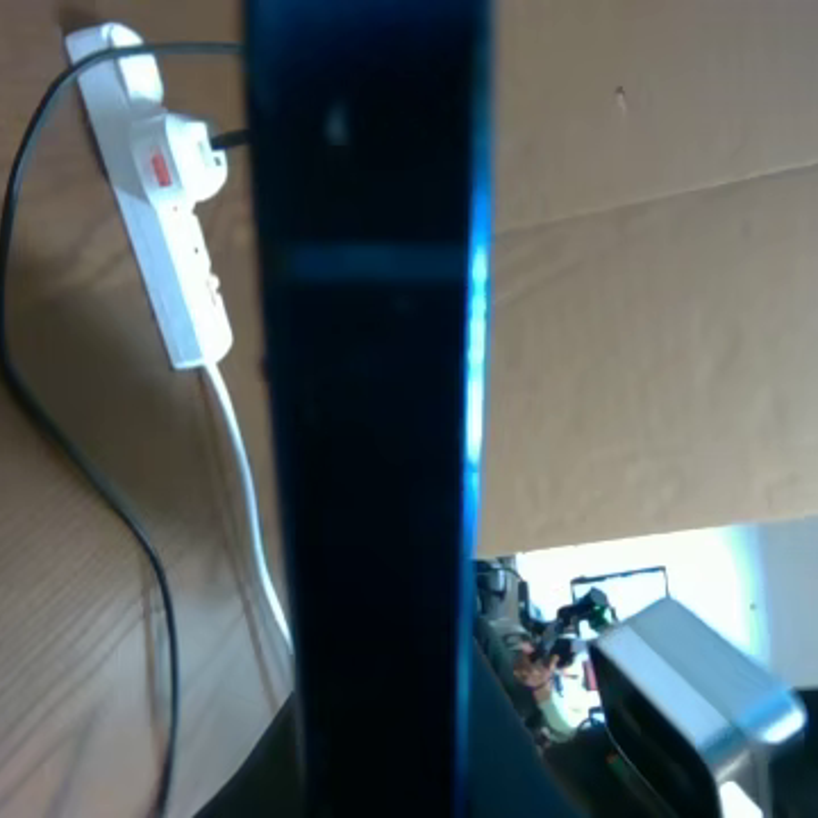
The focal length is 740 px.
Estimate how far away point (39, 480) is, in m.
0.338
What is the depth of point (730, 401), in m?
0.862
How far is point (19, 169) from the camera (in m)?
0.357
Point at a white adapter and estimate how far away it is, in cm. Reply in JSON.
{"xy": [164, 162], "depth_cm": 42.4}
